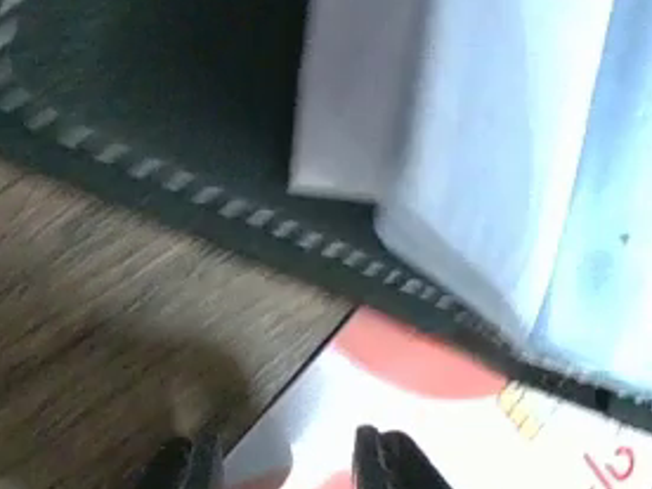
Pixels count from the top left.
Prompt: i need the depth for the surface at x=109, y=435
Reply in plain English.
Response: The surface at x=109, y=435 lies at roughly 3.8 inches from the camera.

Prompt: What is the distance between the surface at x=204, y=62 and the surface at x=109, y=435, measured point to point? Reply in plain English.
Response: From the surface at x=204, y=62 to the surface at x=109, y=435 it is 1.6 inches.

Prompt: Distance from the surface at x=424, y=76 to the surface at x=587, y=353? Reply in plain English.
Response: The distance from the surface at x=587, y=353 to the surface at x=424, y=76 is 1.7 inches.

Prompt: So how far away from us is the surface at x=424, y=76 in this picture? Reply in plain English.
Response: The estimated depth of the surface at x=424, y=76 from the camera is 3.5 inches.

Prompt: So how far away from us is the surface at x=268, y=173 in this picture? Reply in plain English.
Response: Along the camera's viewing axis, the surface at x=268, y=173 is 4.0 inches out.

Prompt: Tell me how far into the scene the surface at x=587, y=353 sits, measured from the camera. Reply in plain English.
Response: The camera sees the surface at x=587, y=353 at a depth of 4.4 inches.

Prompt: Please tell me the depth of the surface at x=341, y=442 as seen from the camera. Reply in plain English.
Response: In camera coordinates, the surface at x=341, y=442 has a depth of 4.4 inches.

